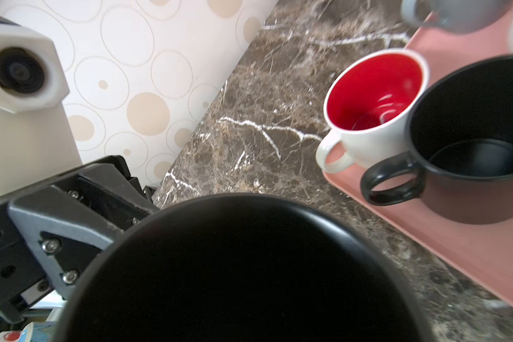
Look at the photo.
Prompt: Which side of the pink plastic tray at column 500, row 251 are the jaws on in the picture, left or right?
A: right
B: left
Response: B

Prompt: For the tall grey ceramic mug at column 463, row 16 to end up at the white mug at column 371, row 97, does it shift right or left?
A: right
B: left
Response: B

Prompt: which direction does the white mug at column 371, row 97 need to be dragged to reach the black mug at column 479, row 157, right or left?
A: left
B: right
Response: B

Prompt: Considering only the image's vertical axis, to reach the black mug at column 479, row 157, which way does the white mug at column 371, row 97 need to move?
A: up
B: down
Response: B

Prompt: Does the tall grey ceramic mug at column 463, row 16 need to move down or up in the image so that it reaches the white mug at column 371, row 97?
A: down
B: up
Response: A

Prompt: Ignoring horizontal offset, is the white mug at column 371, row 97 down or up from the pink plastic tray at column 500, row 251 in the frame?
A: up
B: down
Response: A

